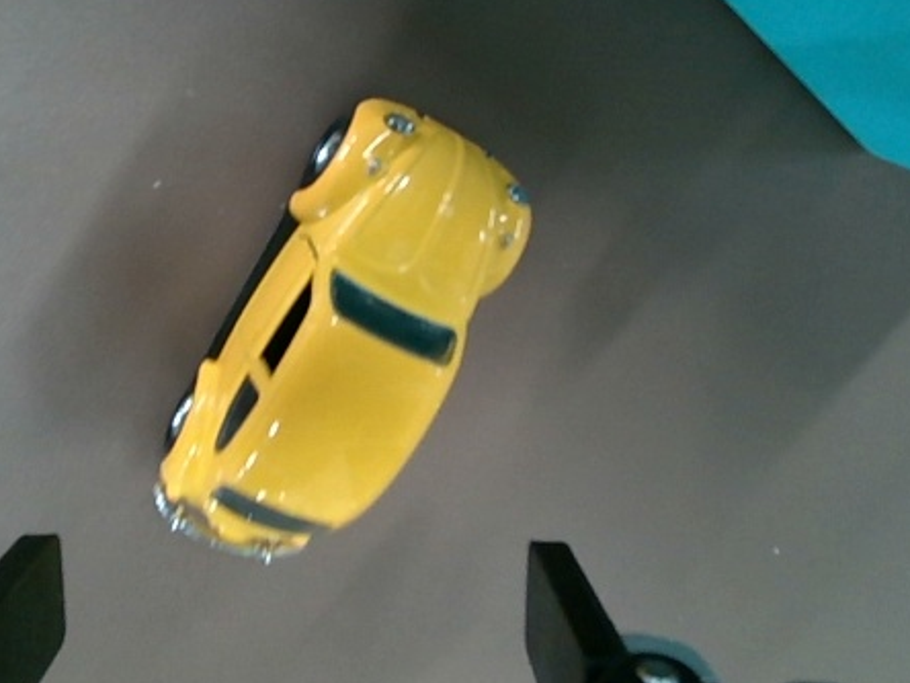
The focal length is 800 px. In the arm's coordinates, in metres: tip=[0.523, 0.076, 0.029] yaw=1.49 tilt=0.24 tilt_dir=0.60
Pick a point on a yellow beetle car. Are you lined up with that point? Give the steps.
Yellow beetle car: at (328, 370)
Where the gripper would land: (297, 538)
Error right in the image ≈ 0.007 m
Error up in the image ≈ 0.042 m
Image right, in the arm's axes = (cos(yaw), sin(yaw)) = (cos(1.49), sin(1.49)) = (0.081, 0.997)
Image up, in the arm's axes = (-sin(yaw), cos(yaw)) = (-0.997, 0.081)
Move = error right × image right + error up × image up = 0.007 × (0.081, 0.997) + 0.042 × (-0.997, 0.081) = (-0.041, 0.010) m
New position = tip + move = (0.523, 0.076) + (-0.041, 0.010) = (0.482, 0.086) m
Distance to move = √((-0.041)² + 0.010²) = 0.042 m
Lined up (within 0.02 m)? 0.042 ≥ 0.02, so no
